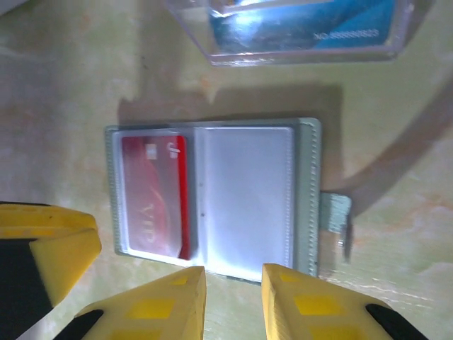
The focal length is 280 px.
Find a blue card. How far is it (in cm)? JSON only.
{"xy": [311, 28], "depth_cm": 13.0}
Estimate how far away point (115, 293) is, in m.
0.24
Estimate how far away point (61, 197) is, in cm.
25.8
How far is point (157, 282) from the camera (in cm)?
7.8
